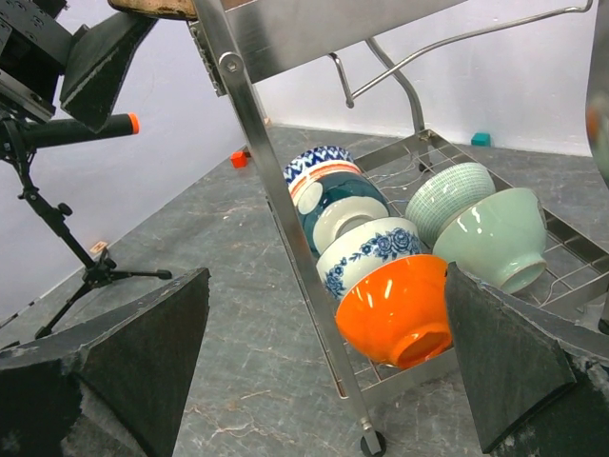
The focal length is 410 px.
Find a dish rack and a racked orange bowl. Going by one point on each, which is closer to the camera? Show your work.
Dish rack: at (260, 37), depth ~ 16.3 cm
Racked orange bowl: at (392, 309), depth ~ 32.9 cm
Compare the depths: 16.3 < 32.9
Closer to the camera: dish rack
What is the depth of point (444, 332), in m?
0.34
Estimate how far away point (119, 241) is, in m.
0.79
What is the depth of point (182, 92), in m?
0.90
